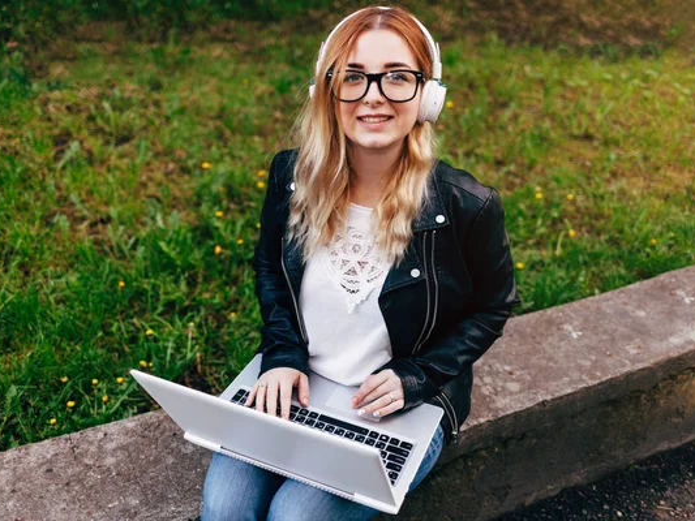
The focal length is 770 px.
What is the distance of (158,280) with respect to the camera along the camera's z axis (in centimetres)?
323

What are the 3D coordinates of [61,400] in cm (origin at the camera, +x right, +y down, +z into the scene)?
(-102, 50, 274)

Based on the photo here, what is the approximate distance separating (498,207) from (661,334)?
1.14 metres

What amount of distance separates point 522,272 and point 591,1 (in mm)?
3368

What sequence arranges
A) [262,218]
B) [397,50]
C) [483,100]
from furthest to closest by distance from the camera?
1. [483,100]
2. [262,218]
3. [397,50]

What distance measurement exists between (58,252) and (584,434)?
2.26 metres

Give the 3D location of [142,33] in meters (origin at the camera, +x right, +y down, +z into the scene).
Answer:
(-1.32, -1.47, 4.95)

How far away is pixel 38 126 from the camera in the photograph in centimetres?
391

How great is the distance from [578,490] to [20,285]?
232 centimetres

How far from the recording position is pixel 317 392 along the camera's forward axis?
2.18 metres

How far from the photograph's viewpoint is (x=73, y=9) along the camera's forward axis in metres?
4.91

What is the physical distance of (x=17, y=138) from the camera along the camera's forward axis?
381 centimetres

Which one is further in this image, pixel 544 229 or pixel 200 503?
pixel 544 229

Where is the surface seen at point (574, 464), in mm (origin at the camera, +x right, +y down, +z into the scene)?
(824, 742, 2815)

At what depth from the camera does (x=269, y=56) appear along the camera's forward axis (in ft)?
16.2

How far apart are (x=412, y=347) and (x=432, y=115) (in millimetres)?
654

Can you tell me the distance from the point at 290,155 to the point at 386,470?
40.6 inches

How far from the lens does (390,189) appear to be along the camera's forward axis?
214cm

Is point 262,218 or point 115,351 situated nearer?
point 262,218

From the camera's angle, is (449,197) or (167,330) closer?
(449,197)

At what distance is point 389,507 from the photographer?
1806 millimetres

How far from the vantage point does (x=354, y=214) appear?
220 cm

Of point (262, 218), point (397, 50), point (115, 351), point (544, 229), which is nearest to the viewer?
point (397, 50)
